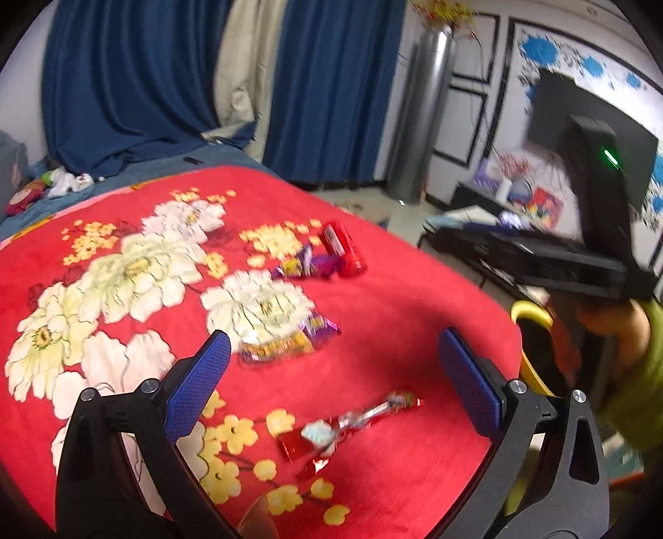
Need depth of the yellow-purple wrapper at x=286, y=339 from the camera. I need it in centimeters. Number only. 20
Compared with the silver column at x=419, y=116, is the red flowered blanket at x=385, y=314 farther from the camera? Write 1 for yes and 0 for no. 0
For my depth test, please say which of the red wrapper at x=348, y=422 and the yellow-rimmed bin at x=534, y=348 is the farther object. yellow-rimmed bin
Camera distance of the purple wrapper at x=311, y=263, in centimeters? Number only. 28
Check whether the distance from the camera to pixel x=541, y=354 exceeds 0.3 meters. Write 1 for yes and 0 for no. 1
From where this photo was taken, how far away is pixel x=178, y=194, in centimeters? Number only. 42
